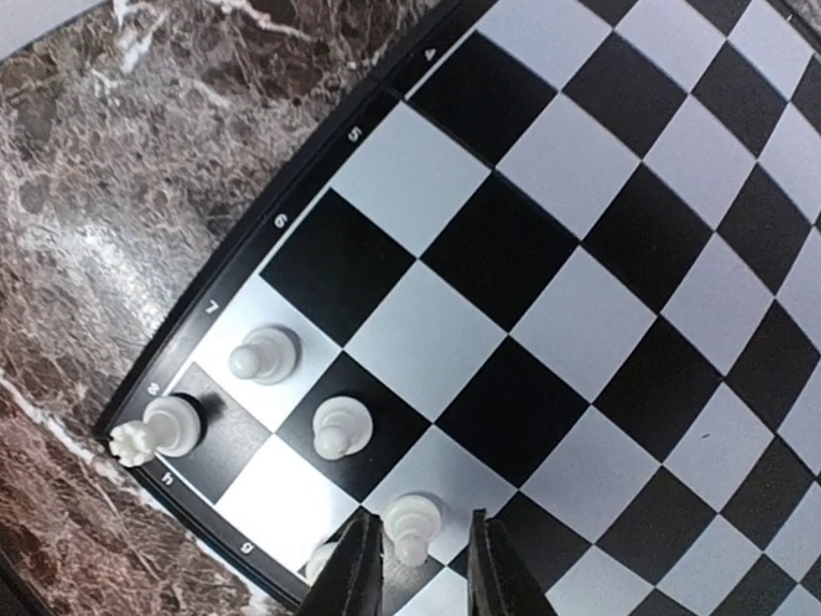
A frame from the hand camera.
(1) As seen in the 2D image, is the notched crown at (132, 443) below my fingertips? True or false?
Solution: false
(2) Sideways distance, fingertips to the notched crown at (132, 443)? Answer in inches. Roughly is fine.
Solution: left: 3 inches
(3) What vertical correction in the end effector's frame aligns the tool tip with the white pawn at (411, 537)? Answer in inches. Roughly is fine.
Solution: down: 1 inch
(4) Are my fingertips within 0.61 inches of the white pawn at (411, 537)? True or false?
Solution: false
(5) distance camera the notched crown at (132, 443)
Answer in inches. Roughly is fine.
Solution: 4 inches
